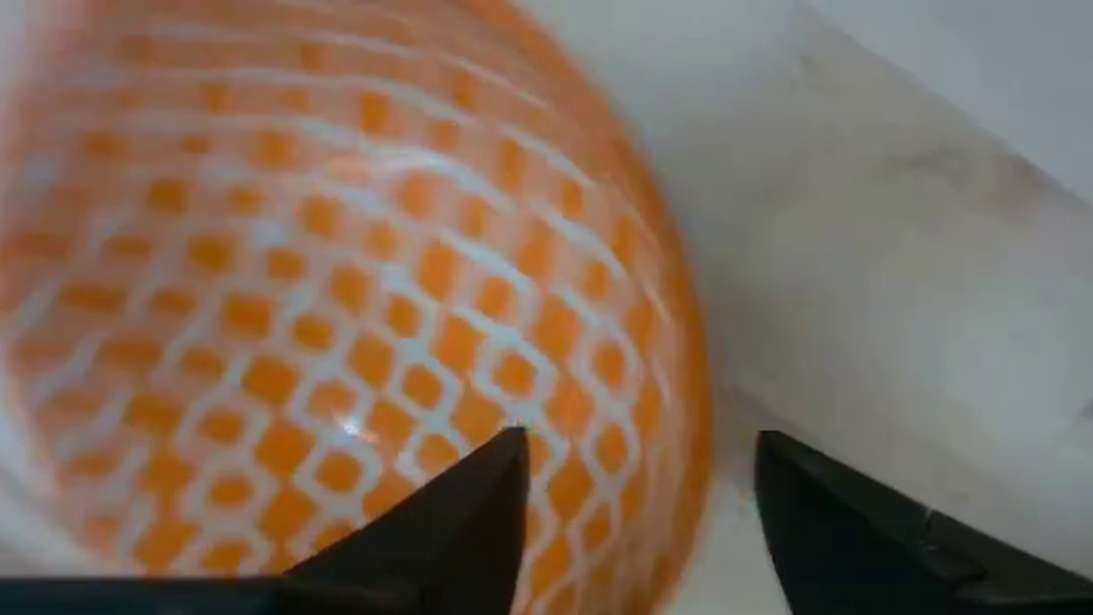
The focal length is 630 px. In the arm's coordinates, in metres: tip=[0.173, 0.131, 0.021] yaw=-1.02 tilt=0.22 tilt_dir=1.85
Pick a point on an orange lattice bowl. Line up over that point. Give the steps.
Orange lattice bowl: pixel (340, 262)
Spot straight below the gripper: (663, 405)
Gap right in the picture ≈ -0.073 m
Gap up in the picture ≈ 0.027 m
Picture right, in the arm's axes = (cos(yaw), sin(yaw)) = (cos(-1.02), sin(-1.02)) = (0.523, -0.852)
Picture up, in the arm's axes = (-sin(yaw), cos(yaw)) = (0.852, 0.523)
Move = gap right × picture right + gap up × picture up = -0.073 × (0.523, -0.852) + 0.027 × (0.852, 0.523) = (-0.015, 0.076) m
Target = tip + move = (0.173, 0.131) + (-0.015, 0.076) = (0.158, 0.207) m
Distance to move = √((-0.015)² + 0.076²) = 0.077 m
Lined up before the move (within 0.02 m)? 0.077 ≥ 0.02, so no
